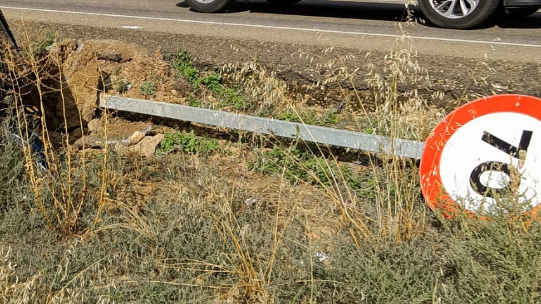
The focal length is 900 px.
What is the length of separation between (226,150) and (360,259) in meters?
1.79

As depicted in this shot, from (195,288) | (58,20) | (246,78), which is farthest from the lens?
(58,20)

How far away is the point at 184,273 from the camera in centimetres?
354

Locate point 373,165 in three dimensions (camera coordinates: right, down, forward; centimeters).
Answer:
(50, 6, 459)

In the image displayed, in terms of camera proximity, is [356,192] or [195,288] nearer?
[195,288]

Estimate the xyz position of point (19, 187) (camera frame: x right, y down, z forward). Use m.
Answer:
(-1.18, 0.17, 4.16)

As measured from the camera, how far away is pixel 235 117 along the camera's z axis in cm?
502

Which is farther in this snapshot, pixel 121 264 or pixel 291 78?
pixel 291 78

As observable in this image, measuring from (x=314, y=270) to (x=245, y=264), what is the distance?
308mm

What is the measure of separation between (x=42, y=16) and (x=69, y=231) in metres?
6.87

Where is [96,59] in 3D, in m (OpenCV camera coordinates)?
(-1.31, -0.69, 6.66)

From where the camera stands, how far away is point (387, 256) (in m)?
3.63

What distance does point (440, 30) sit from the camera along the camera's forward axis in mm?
9357

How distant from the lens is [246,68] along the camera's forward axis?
629cm

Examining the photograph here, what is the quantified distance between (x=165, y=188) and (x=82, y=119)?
5.42 ft

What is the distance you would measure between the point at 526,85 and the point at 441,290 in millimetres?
2984

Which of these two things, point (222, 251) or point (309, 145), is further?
point (309, 145)

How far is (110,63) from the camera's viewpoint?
22.1 ft

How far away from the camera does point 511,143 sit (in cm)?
410

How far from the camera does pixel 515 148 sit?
13.4 feet

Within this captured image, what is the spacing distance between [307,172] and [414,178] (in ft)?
2.31

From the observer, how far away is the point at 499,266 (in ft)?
11.3

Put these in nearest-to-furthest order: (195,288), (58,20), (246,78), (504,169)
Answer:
(195,288)
(504,169)
(246,78)
(58,20)
